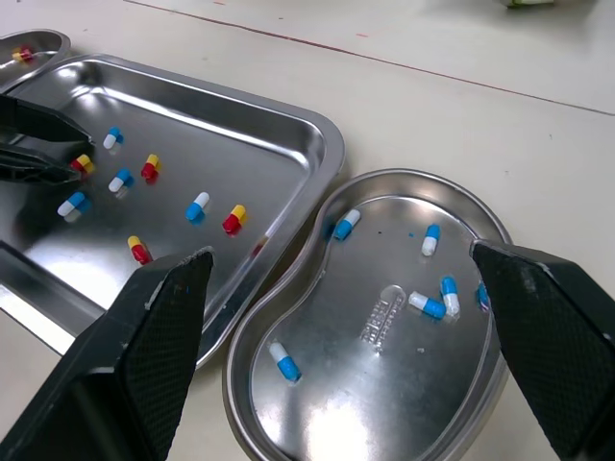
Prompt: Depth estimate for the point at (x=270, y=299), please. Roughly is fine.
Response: It's about 19 cm away.

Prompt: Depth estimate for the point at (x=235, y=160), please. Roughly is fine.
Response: It's about 28 cm away.

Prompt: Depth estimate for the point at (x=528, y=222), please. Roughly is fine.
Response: It's about 22 cm away.

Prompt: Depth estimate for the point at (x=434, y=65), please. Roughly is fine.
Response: It's about 32 cm away.

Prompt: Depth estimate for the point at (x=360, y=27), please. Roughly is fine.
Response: It's about 36 cm away.

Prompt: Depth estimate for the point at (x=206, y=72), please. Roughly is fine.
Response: It's about 35 cm away.

